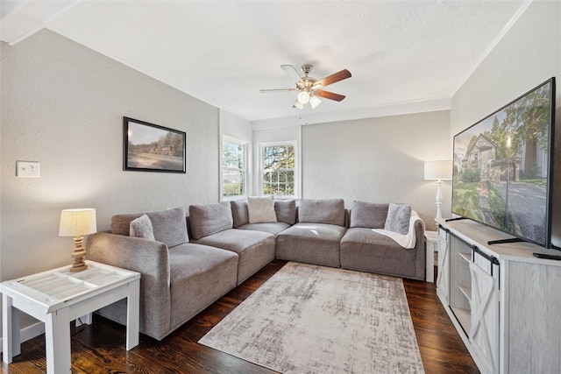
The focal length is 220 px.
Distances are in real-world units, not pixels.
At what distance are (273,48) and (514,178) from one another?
2.17m

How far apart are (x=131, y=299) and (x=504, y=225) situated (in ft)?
8.86

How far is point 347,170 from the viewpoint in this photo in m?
4.18

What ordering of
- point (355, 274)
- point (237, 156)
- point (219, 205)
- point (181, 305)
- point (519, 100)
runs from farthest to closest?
point (237, 156) > point (219, 205) > point (355, 274) > point (181, 305) > point (519, 100)

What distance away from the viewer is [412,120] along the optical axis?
3717 mm

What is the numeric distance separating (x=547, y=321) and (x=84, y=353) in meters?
2.86

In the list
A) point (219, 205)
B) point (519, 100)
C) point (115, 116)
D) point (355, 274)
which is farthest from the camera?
point (219, 205)

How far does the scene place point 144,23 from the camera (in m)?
1.83

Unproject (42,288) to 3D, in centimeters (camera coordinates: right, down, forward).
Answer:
(-165, 71, 153)

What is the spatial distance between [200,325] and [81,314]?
0.85 metres

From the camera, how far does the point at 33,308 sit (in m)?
1.33

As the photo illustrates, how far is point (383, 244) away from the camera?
9.25 ft

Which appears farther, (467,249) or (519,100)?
(467,249)

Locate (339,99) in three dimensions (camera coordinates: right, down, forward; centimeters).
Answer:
(71, -106, 266)

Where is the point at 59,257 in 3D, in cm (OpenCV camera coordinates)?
(-192, 62, 192)

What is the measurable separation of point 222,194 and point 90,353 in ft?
8.73

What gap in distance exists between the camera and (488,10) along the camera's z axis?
170 centimetres

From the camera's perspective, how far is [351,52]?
2.24m

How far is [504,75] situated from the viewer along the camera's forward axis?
1964 millimetres

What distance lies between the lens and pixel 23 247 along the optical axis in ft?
5.62

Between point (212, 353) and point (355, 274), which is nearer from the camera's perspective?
point (212, 353)

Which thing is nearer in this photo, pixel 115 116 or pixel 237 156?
pixel 115 116

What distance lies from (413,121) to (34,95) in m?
4.64
